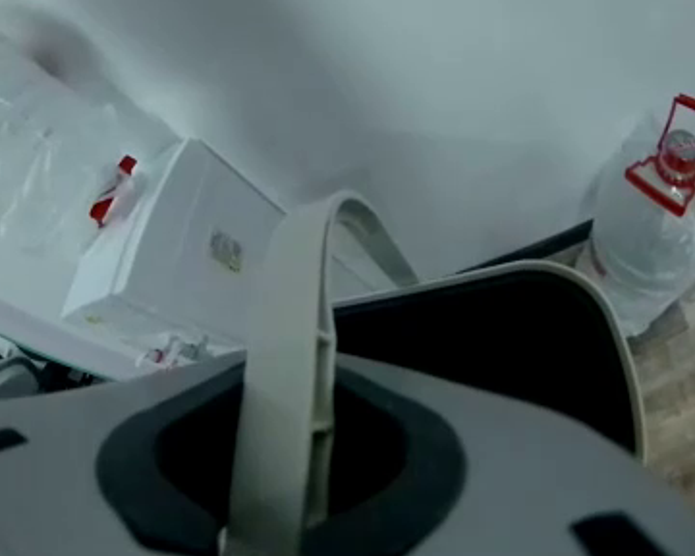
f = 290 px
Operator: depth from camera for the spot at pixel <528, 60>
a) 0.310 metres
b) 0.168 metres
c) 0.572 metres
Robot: a
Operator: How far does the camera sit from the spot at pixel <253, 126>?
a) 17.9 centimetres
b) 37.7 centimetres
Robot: b
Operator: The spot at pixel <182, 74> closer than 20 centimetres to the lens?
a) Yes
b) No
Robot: b
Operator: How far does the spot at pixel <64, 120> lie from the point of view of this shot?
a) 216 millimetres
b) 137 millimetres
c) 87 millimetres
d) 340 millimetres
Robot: a
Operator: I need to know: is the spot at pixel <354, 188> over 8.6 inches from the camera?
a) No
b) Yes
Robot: b
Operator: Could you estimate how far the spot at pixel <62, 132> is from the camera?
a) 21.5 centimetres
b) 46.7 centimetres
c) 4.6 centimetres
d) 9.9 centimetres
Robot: a
